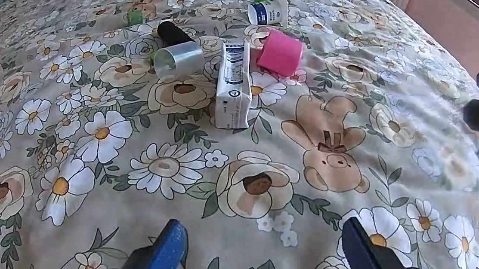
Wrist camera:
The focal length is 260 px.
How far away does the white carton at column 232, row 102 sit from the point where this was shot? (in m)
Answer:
0.264 m
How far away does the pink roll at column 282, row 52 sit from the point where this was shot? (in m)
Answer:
0.350 m
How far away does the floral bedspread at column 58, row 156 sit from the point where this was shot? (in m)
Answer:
0.228 m
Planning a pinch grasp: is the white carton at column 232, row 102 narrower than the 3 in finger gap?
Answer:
Yes
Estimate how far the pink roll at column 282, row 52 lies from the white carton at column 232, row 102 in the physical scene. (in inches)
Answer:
5.4 in
